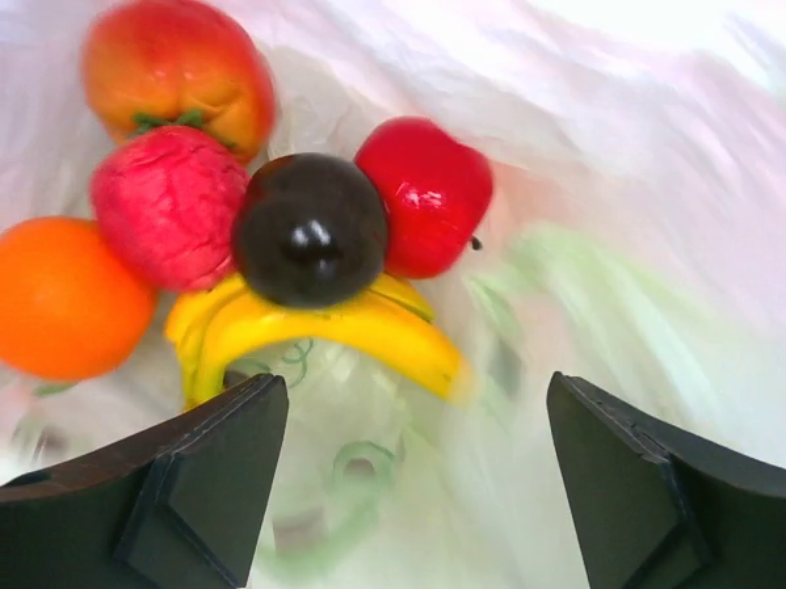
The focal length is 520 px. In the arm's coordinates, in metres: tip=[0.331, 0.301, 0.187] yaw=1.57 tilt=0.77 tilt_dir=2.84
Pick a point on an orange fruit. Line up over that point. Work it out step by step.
Orange fruit: pixel (76, 311)
Going straight down, the gripper lands at: (351, 324)
Error right in the image ≈ -0.118 m
Error up in the image ≈ 0.008 m
Image right, in the arm's axes = (cos(yaw), sin(yaw)) = (cos(1.57), sin(1.57)) = (0.001, 1.000)
Image up, in the arm's axes = (-sin(yaw), cos(yaw)) = (-1.000, 0.001)
Move = error right · image right + error up · image up = -0.118 · (0.001, 1.000) + 0.008 · (-1.000, 0.001) = (-0.008, -0.118) m
Goal = tip + move = (0.331, 0.301) + (-0.008, -0.118) = (0.323, 0.183) m
Distance to move = √((-0.008)² + (-0.118)²) = 0.118 m
Already lined up (within 0.02 m)? 0.118 ≥ 0.02, so no
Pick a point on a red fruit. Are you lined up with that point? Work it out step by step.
Red fruit: pixel (433, 180)
Going straight down, the gripper lands at: (351, 324)
Error right in the image ≈ 0.037 m
Error up in the image ≈ 0.066 m
Image right, in the arm's axes = (cos(yaw), sin(yaw)) = (cos(1.57), sin(1.57)) = (0.001, 1.000)
Image up, in the arm's axes = (-sin(yaw), cos(yaw)) = (-1.000, 0.001)
Move = error right · image right + error up · image up = 0.037 · (0.001, 1.000) + 0.066 · (-1.000, 0.001) = (-0.066, 0.037) m
Goal = tip + move = (0.331, 0.301) + (-0.066, 0.037) = (0.265, 0.338) m
Distance to move = √((-0.066)² + 0.037²) = 0.076 m
Lined up (within 0.02 m)? 0.076 ≥ 0.02, so no
